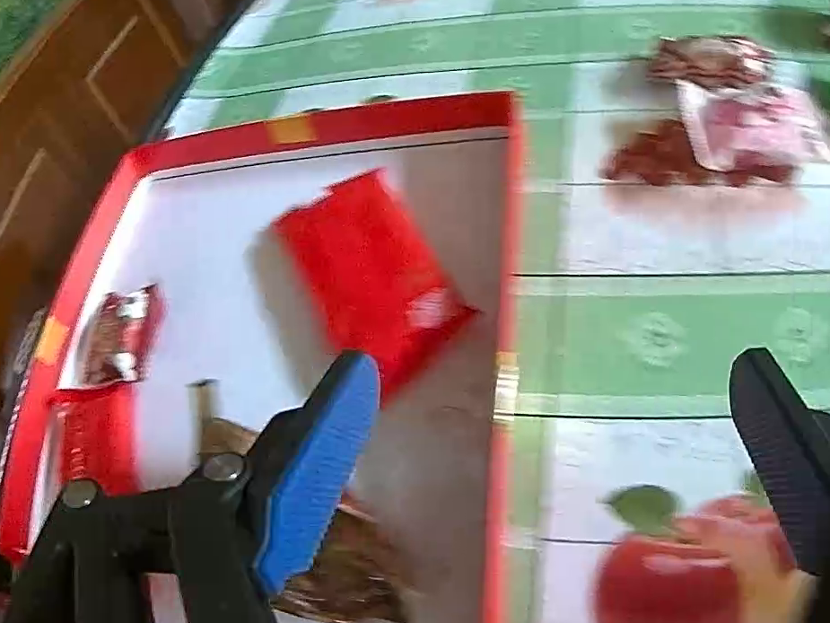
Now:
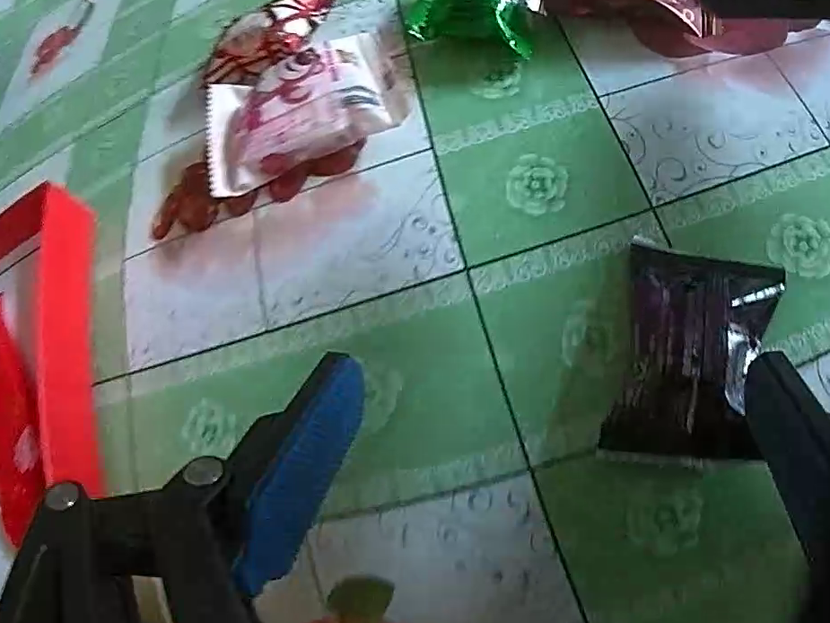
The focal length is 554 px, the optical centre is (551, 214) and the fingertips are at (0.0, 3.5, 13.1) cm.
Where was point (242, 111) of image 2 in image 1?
[716, 110]
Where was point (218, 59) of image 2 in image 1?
[676, 62]
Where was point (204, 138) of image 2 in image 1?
[668, 117]
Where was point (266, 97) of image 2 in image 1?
[746, 108]
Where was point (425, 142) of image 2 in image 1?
out of view
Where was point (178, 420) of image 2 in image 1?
[622, 322]
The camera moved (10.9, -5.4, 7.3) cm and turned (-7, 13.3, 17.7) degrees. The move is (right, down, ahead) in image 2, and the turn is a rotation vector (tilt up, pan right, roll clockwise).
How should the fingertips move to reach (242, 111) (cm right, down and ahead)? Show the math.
Match in image 1: (716, 110)
Lens distortion: too large to triangulate
Depth by eye: about 17.2 cm
Right of the camera: about -11.0 cm
Down from the camera: about -3.7 cm
Offset = (right, down, depth) - fingertips = (-11.0, -3.7, 17.2) - (0.0, 3.5, 13.1) = (-11.0, -7.2, 4.1) cm
Would closing now pinch that exact spot? no
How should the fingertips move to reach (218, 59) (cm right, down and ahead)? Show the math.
Match in image 1: (676, 62)
Lens distortion: too large to triangulate
Depth by eye: about 19.2 cm
Right of the camera: about -13.8 cm
Down from the camera: about -6.4 cm
Offset = (right, down, depth) - fingertips = (-13.8, -6.4, 19.2) - (0.0, 3.5, 13.1) = (-13.8, -9.9, 6.1) cm
Would closing now pinch that exact spot? no
